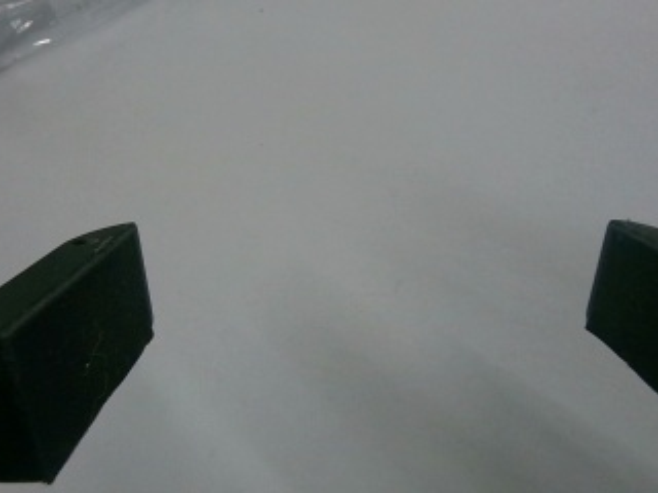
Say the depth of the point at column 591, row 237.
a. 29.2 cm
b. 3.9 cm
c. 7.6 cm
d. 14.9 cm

d.

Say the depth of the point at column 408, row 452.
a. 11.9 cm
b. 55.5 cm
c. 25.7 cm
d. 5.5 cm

a.

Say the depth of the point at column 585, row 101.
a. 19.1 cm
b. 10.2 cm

a.

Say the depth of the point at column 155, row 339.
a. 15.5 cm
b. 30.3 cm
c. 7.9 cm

a.

